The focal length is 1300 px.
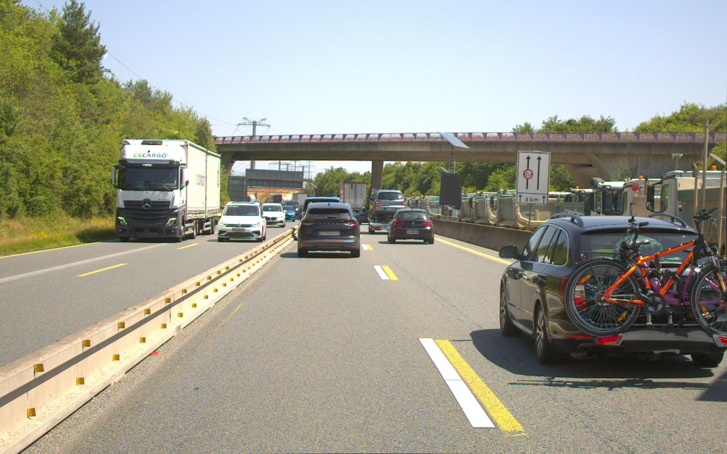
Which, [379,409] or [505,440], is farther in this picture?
[379,409]

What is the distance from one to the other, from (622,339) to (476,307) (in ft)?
28.6

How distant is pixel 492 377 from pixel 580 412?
1860 mm

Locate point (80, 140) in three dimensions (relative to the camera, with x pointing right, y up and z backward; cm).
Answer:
(-1362, 394, -6302)

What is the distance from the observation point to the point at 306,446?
8.15 m

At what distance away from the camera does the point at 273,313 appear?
1804 centimetres

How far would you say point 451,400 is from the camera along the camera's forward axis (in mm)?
10134

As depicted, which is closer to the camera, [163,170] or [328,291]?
[328,291]

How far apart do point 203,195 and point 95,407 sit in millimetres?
44048

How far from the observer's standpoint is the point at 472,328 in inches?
636

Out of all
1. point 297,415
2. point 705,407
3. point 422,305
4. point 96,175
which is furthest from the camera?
point 96,175

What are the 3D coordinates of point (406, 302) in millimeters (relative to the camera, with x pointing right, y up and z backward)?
(704, -1241, -20191)

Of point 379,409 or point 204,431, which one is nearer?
point 204,431

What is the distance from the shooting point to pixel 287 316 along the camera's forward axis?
1765 centimetres

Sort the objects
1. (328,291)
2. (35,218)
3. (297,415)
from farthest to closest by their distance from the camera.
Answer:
(35,218) > (328,291) > (297,415)

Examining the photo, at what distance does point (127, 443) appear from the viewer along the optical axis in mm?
8183

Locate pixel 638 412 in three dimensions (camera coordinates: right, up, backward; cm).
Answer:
(209, -142, -976)

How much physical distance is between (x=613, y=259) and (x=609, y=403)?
4.01 ft

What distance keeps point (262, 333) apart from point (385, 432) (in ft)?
21.8

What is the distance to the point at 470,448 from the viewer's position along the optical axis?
8141mm

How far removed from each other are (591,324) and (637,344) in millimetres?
451

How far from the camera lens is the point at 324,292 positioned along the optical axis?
22370mm

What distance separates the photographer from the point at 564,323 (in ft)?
37.8
